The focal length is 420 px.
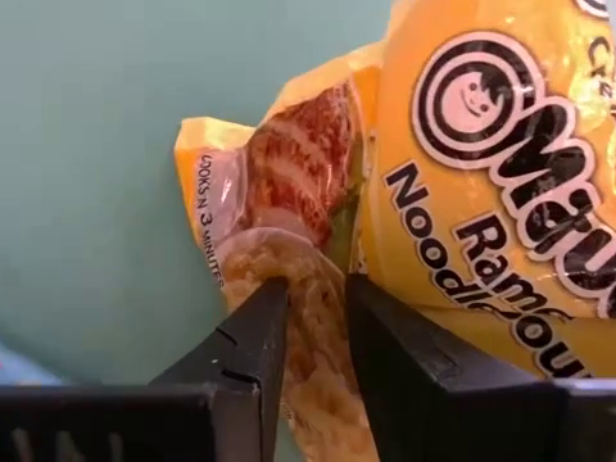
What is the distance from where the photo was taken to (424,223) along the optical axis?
0.293 feet

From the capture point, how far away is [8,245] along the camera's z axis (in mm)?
105

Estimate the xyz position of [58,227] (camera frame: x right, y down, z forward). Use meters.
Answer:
(-0.067, -0.001, 0.109)

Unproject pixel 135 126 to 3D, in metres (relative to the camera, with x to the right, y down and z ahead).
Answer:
(-0.051, -0.031, 0.121)

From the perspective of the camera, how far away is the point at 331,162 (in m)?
0.10

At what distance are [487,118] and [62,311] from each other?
0.11 metres

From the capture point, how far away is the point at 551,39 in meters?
0.08

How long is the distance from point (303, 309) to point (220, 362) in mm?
43

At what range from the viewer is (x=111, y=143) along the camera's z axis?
4.64 inches

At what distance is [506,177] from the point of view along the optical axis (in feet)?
0.26

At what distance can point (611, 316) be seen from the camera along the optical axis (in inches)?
3.06

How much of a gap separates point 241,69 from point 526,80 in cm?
8.6

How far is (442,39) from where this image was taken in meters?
0.08

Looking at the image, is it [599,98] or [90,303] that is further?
[90,303]

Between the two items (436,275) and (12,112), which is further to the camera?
(12,112)

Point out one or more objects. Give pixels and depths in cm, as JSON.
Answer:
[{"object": "yellow Maruchan packet", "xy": [493, 193], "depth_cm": 8.2}]

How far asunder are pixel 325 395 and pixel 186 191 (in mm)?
66
